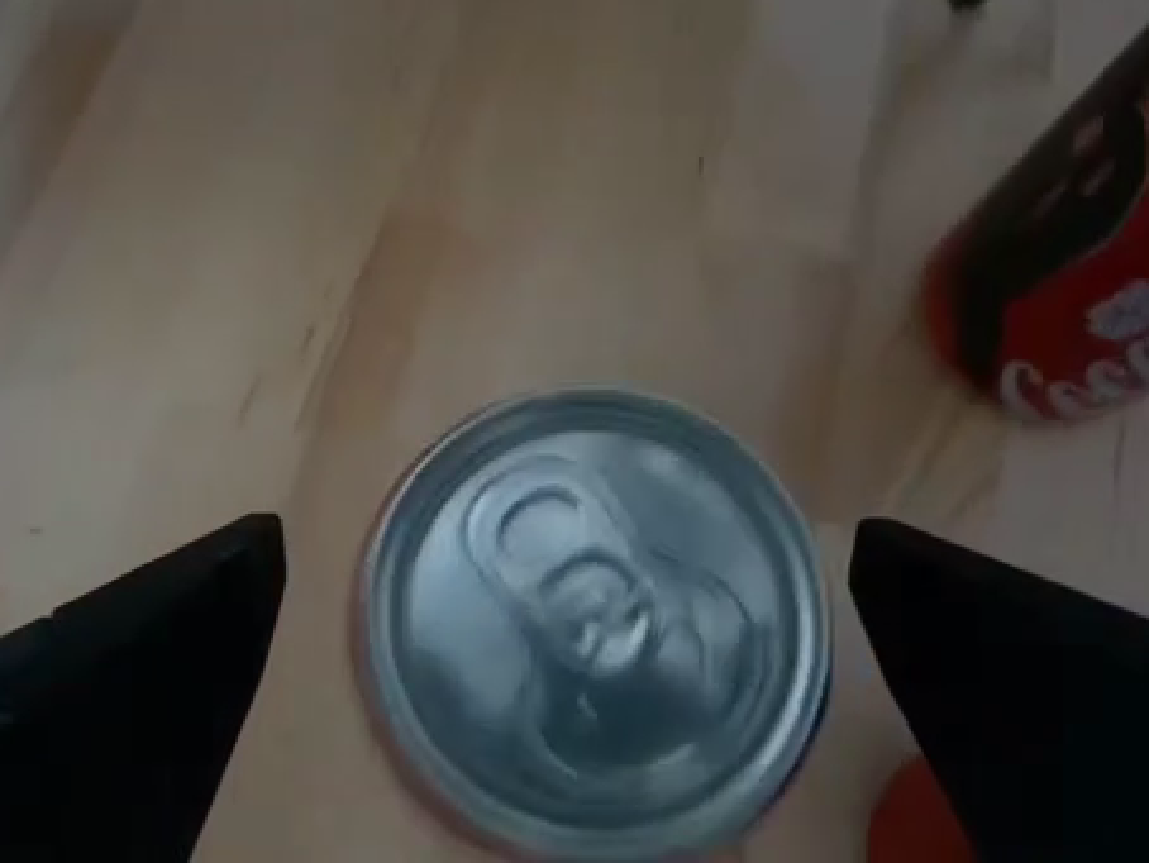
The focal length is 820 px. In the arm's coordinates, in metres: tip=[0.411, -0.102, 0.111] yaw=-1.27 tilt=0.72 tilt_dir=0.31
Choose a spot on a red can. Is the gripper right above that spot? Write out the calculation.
Red can: at (1117, 274)
Going straight down, the gripper lands at: (550, 645)
Offset right in the picture ≈ 0.113 m
Offset up in the picture ≈ 0.063 m
Picture right, in the arm's axes = (cos(yaw), sin(yaw)) = (cos(-1.27), sin(-1.27)) = (0.296, -0.955)
Picture up, in the arm's axes = (-sin(yaw), cos(yaw)) = (0.955, 0.296)
Move = offset right × picture right + offset up × picture up = 0.113 × (0.296, -0.955) + 0.063 × (0.955, 0.296) = (0.094, -0.089) m
Target = tip + move = (0.411, -0.102) + (0.094, -0.089) = (0.505, -0.191) m
Distance to move = √(0.094² + (-0.089)²) = 0.129 m
Lined up (within 0.02 m)? 0.129 ≥ 0.02, so no
